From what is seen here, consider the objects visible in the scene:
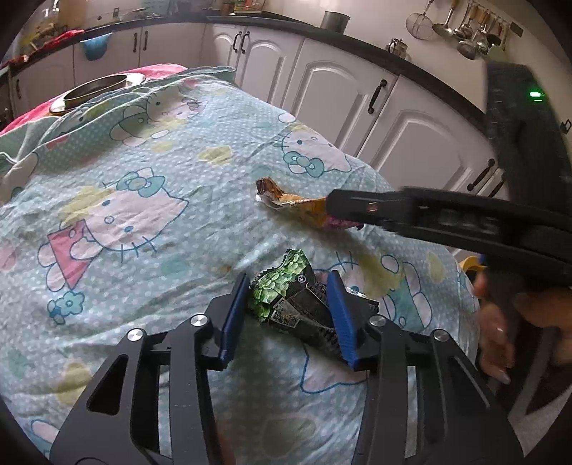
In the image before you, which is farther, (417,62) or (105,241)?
(417,62)

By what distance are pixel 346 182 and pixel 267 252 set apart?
4.78 inches

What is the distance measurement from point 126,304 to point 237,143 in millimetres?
174

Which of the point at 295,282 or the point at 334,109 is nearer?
the point at 295,282

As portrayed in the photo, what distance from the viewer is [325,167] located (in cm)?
22.1

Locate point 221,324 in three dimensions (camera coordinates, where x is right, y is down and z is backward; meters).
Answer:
(-0.026, 0.038, -0.078)

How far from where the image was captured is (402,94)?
0.502 m

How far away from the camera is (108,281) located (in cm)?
9.4

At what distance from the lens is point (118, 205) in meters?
0.125

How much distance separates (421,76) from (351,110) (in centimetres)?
28.2

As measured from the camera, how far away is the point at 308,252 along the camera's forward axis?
0.150 m

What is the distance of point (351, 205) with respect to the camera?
4.98 inches

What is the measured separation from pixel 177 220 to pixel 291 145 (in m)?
0.149

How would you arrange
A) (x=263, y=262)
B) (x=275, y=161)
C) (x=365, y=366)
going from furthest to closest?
(x=275, y=161), (x=263, y=262), (x=365, y=366)

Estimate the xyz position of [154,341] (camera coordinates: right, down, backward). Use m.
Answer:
(-0.052, 0.045, -0.068)

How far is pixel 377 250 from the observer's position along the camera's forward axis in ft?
0.568

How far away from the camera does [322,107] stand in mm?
725

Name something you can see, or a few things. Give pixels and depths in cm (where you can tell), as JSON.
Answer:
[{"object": "Hello Kitty bedsheet", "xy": [143, 215], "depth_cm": 12.8}, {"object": "steel bowl", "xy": [100, 88]}]
